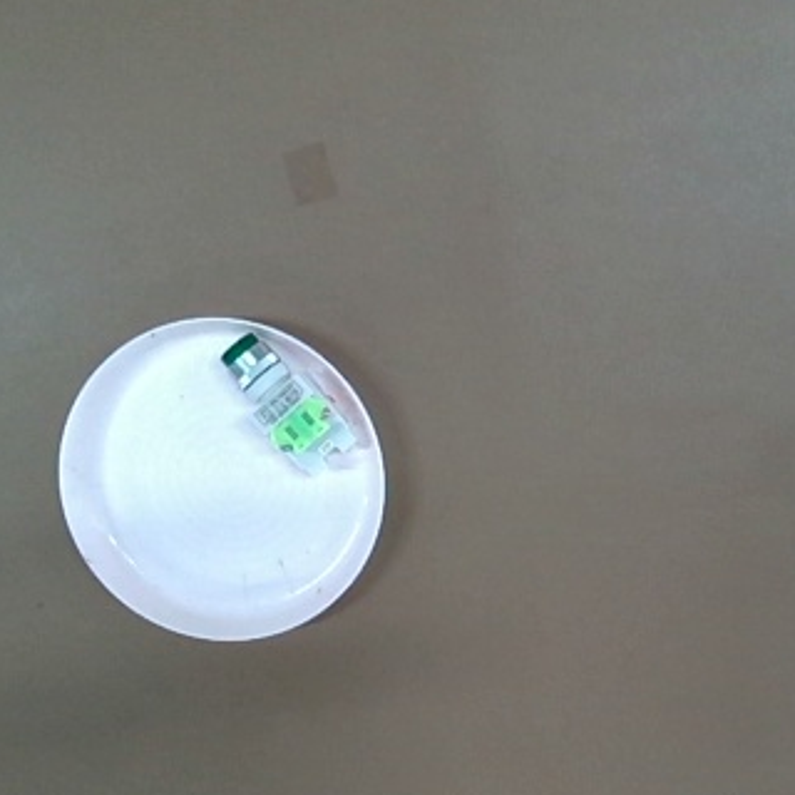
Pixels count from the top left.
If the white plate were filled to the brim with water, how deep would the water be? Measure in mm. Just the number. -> 15
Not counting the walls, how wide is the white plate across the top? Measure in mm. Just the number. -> 175
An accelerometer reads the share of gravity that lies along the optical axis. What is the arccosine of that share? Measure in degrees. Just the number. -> 8
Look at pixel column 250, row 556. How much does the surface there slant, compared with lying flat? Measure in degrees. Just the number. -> 1
